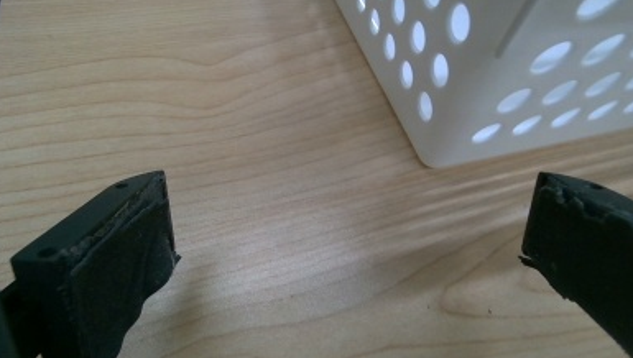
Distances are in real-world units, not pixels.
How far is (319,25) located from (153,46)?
0.076 metres

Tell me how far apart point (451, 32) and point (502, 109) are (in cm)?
2.6

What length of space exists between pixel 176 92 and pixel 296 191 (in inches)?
2.60

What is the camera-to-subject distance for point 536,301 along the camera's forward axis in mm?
108

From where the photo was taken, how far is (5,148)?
0.124 metres

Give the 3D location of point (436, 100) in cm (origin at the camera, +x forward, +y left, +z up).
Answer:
(10.8, -3.6, 2.4)

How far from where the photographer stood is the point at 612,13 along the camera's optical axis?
0.076m

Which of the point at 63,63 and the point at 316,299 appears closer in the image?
the point at 316,299

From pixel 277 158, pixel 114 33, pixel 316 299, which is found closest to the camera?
pixel 316 299

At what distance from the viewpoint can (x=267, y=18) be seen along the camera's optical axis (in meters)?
0.170

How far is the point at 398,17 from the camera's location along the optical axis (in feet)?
0.388

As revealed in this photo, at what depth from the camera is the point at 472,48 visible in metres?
0.086

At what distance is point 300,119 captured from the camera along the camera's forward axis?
0.455 feet

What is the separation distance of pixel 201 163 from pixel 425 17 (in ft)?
0.283

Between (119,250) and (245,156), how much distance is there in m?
0.067

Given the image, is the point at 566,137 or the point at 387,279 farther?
the point at 566,137

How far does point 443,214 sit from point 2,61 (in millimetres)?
185

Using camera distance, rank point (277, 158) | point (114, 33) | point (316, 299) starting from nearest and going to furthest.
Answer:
point (316, 299) < point (277, 158) < point (114, 33)

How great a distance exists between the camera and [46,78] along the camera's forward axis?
0.466 ft

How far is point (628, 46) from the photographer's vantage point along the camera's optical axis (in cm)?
8.9

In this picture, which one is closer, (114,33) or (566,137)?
(566,137)

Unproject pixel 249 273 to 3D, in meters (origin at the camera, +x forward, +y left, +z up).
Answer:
(0.107, 0.020, -0.028)

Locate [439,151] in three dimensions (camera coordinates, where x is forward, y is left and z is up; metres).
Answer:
(0.118, -0.041, 0.009)
